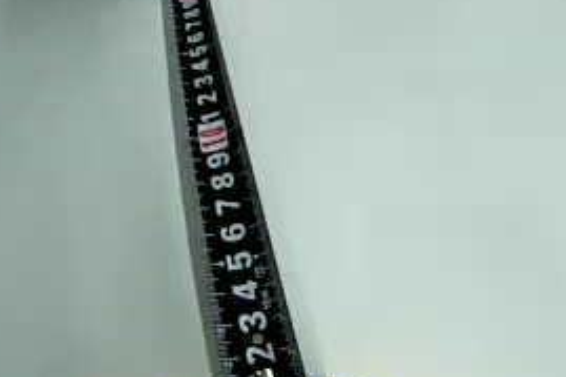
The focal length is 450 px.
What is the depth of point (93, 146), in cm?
18.5
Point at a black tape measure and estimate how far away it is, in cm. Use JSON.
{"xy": [249, 325], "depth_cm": 12.9}
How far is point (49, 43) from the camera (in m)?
0.230
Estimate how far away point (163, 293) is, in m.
0.147
